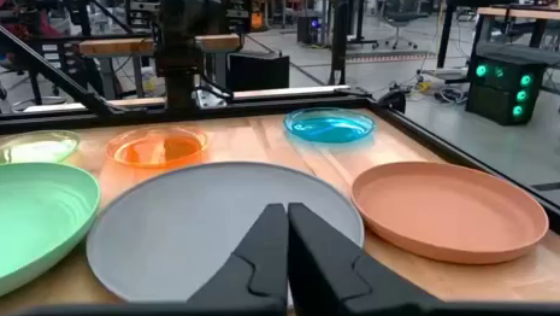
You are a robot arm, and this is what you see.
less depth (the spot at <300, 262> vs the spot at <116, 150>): the spot at <300, 262>
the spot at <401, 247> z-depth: 37.8 centimetres
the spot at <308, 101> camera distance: 78.9 centimetres
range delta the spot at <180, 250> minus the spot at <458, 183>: -14.4 centimetres
